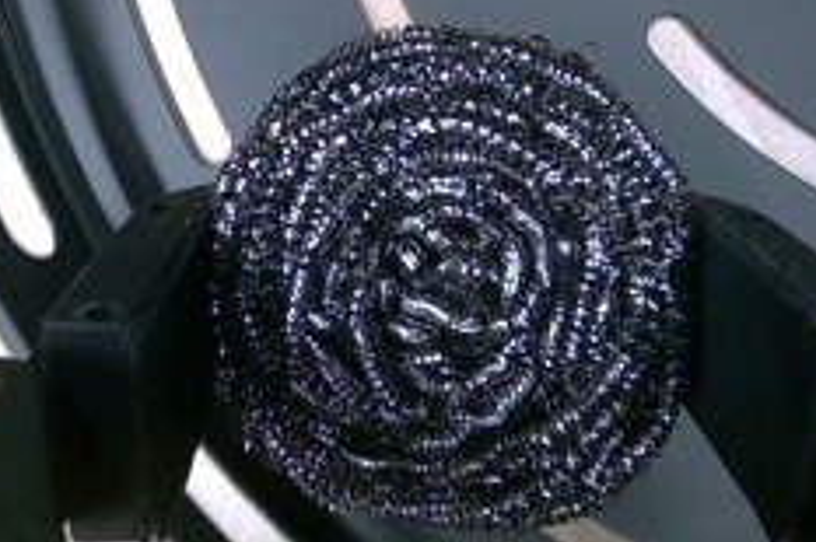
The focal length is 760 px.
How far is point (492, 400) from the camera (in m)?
0.07
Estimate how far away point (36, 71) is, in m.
0.15
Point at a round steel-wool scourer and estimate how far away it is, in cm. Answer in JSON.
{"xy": [453, 229], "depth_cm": 7.2}
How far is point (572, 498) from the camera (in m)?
0.08
